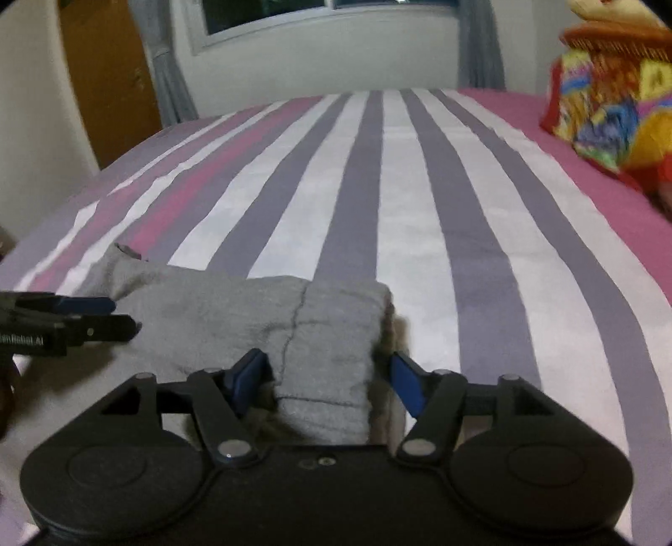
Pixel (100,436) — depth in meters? 0.049 metres
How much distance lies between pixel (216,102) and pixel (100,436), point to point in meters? 2.124 metres
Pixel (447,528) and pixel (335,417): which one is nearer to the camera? pixel (447,528)
